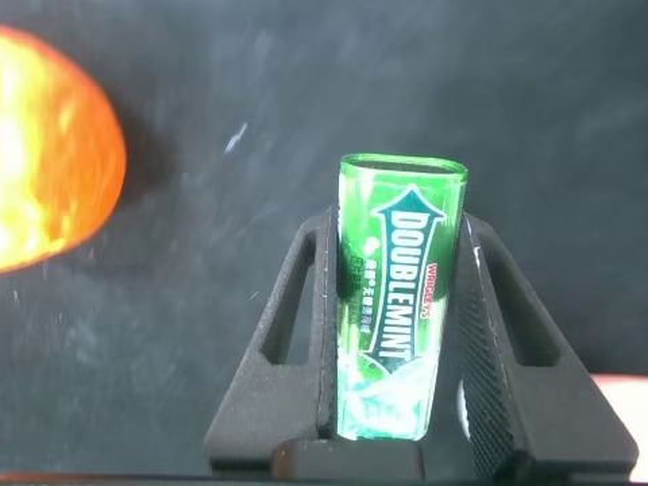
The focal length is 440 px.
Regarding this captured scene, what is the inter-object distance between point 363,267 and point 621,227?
0.380 ft

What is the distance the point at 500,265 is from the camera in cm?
10.4

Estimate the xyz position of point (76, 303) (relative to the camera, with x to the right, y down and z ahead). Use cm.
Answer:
(-10.4, 2.5, 19.2)

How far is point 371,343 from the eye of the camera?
11.2 cm

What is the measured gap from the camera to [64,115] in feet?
0.423

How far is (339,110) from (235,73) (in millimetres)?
39

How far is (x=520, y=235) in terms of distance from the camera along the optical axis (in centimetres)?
16.3

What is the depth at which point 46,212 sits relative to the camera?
126mm

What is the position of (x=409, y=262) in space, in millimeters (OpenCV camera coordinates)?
(21, 5, 103)

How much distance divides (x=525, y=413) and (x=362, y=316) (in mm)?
48

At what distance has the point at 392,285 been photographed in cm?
10.5

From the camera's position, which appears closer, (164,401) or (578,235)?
(578,235)

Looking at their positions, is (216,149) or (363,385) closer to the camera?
(363,385)

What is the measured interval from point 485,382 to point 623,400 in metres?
0.130

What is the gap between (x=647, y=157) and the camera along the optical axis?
149 mm

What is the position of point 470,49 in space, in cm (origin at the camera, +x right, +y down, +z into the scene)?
(5.0, -6.6, 14.5)

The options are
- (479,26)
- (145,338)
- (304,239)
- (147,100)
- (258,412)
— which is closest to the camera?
(258,412)

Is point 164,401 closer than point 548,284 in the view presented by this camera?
No

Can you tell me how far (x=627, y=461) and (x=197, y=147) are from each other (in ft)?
0.510

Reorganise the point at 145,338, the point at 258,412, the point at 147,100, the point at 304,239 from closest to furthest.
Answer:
the point at 258,412 → the point at 304,239 → the point at 147,100 → the point at 145,338

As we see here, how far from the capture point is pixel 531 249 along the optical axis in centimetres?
16.4

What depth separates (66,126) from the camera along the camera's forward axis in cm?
13.0

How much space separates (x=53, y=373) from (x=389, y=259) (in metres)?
0.178
